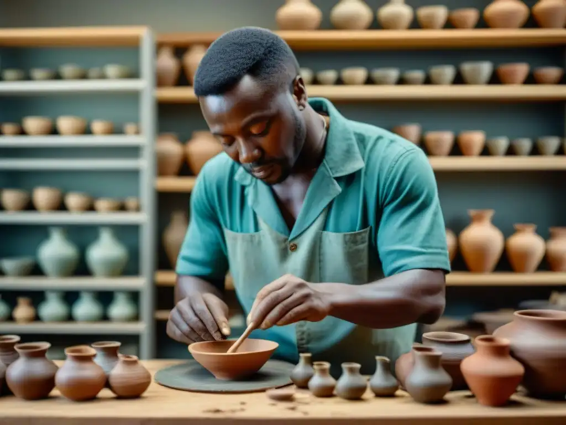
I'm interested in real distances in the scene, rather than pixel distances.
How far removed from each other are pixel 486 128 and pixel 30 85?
11.2 ft

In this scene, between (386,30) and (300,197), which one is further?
(386,30)

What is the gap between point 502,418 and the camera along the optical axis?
1402 millimetres

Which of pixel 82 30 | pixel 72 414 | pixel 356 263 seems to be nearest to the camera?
pixel 72 414

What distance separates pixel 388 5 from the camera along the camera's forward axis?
14.7 feet

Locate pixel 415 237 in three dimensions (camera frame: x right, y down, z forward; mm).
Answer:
(402, 76, 1843)

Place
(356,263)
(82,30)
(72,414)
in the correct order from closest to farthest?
1. (72,414)
2. (356,263)
3. (82,30)

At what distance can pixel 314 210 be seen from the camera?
6.57 ft

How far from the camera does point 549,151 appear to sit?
4430mm

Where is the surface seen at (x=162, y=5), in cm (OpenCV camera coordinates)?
(-95, -164, 483)

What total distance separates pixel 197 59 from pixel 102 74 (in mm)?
695

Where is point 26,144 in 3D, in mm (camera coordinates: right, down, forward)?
(-1818, -483, 4320)

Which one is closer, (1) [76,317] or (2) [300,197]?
(2) [300,197]

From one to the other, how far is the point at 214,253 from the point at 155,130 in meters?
2.39

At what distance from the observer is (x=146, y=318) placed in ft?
13.9

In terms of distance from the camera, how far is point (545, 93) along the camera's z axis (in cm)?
434

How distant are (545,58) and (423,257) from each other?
3.64 meters

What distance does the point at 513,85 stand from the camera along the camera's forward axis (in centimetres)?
441

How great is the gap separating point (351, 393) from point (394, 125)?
3.52 m

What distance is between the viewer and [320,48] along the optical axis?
15.5ft

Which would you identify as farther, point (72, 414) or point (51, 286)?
point (51, 286)

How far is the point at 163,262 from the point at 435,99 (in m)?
2.49

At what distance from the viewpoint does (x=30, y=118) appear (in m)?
4.36
